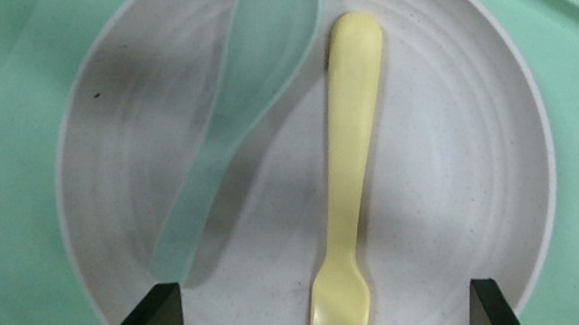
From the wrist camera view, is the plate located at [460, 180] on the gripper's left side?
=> No
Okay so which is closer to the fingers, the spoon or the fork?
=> The fork
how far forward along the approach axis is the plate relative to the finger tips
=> 49 millimetres
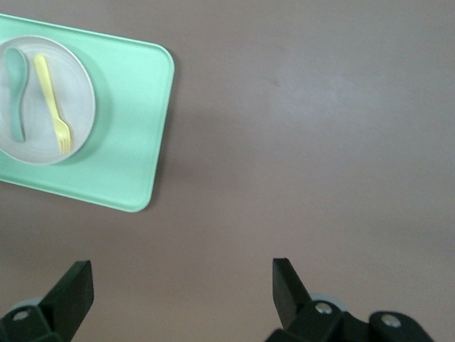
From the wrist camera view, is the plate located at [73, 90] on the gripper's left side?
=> Yes
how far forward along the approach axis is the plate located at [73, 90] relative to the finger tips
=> 333 millimetres
